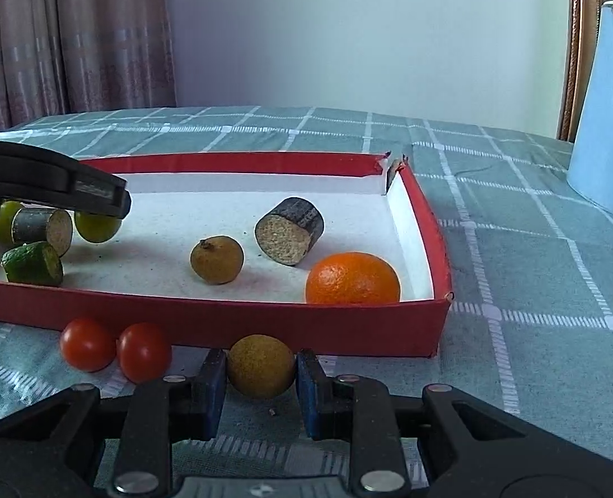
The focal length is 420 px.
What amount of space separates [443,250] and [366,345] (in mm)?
67

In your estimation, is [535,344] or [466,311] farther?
[466,311]

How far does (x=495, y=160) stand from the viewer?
18.42 inches

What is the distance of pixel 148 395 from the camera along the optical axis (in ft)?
0.273

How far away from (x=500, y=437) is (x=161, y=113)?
705 millimetres

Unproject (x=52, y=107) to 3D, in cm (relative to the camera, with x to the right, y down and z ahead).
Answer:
(-66.7, -38.6, 92.3)

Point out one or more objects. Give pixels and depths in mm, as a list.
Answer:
- brown fruit (261,366): 132 mm
- orange (353,279): 187 mm
- tablecloth (573,334): 205 mm

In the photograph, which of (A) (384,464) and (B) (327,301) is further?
(B) (327,301)

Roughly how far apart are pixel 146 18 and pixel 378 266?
1.395m

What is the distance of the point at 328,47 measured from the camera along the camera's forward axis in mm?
1090

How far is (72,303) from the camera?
0.179 m

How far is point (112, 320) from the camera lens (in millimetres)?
182

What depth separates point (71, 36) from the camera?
35.86 inches

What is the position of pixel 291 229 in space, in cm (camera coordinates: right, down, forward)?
(-0.9, -1.1, 24.4)

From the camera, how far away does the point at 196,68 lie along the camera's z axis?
4.237 feet

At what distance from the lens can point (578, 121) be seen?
0.793 metres

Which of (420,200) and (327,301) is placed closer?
(327,301)

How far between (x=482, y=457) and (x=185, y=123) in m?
0.602
